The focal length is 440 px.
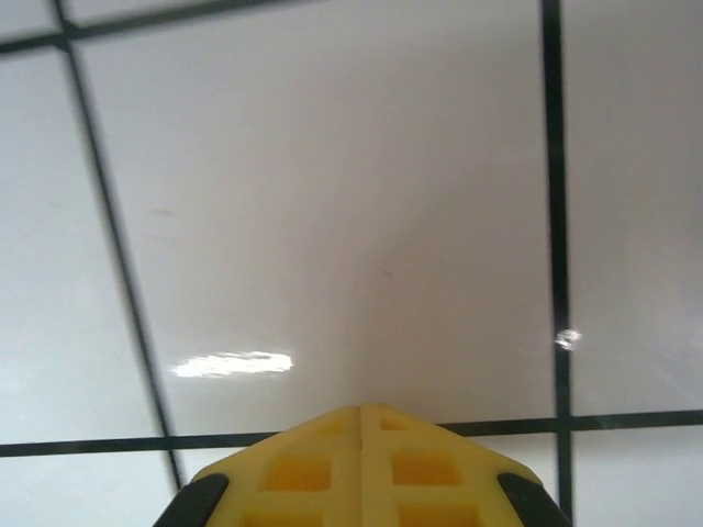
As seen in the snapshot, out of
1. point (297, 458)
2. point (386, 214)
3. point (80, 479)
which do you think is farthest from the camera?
point (80, 479)

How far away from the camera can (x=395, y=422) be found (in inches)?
3.23

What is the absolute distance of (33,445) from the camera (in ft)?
0.389

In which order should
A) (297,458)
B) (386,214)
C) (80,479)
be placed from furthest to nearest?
(80,479) → (386,214) → (297,458)

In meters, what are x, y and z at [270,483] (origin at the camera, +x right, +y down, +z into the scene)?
(-0.013, 0.035, 0.070)

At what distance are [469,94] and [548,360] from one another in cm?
6.0

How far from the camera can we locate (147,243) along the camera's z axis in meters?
0.101

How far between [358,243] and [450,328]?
2.8 cm

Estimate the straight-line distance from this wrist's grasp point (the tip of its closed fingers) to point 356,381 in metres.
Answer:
0.012

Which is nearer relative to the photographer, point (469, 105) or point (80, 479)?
point (469, 105)

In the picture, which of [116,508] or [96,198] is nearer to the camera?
[96,198]

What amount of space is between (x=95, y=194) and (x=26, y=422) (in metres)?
0.068

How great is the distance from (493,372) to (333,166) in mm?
58

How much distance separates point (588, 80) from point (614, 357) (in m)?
0.058

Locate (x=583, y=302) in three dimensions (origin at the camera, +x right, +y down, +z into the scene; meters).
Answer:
(0.050, 0.007, 0.093)

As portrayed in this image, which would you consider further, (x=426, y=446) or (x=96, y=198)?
(x=96, y=198)

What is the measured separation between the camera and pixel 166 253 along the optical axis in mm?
101

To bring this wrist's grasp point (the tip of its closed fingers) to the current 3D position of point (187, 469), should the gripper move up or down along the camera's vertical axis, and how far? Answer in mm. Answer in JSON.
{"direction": "down", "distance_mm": 19}

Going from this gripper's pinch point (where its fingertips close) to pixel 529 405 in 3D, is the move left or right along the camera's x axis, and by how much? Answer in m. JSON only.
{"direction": "right", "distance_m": 0.039}

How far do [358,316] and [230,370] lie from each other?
3.5cm

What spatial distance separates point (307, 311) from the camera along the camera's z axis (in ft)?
0.329

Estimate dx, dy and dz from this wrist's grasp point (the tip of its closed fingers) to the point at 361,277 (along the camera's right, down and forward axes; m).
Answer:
(0.000, -0.032, 0.004)

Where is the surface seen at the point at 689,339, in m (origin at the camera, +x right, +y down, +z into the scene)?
(0.072, 0.015, 0.092)

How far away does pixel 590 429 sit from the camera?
99mm

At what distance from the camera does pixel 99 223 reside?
0.331 ft

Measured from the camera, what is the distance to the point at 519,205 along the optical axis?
90 mm

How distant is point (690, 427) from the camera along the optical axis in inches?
3.79
